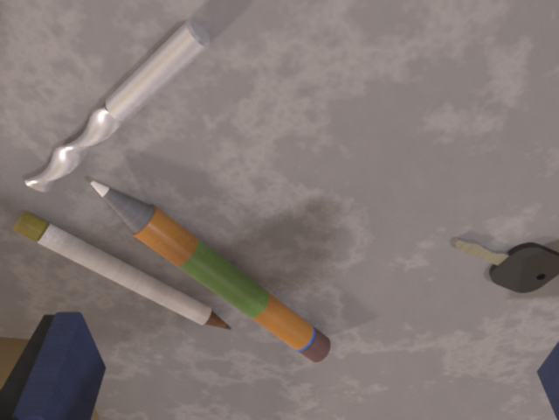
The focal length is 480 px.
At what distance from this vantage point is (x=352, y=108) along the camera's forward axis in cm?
16.2

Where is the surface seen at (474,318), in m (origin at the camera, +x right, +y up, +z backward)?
(0.096, -0.053, -0.235)

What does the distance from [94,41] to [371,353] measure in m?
0.201

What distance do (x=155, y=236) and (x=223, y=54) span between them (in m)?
0.076

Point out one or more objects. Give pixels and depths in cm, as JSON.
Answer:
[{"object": "marker", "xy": [216, 273], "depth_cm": 20.2}, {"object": "key", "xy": [516, 264], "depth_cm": 20.4}, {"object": "pen", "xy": [115, 269], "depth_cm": 21.0}]

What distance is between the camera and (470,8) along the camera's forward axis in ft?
0.455

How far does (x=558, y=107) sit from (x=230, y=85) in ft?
0.357

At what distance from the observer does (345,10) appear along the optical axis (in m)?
0.141

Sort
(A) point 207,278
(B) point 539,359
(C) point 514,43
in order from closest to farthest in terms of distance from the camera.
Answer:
(C) point 514,43
(A) point 207,278
(B) point 539,359

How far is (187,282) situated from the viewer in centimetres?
22.6

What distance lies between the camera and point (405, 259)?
0.209 m

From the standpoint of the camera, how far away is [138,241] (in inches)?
8.24

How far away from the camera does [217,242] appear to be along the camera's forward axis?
8.17 inches

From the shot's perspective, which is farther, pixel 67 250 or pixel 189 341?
pixel 189 341

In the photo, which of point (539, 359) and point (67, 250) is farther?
point (539, 359)

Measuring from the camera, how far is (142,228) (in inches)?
7.28

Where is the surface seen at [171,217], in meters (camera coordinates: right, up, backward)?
(-0.045, -0.003, -0.199)

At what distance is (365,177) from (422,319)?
0.314ft
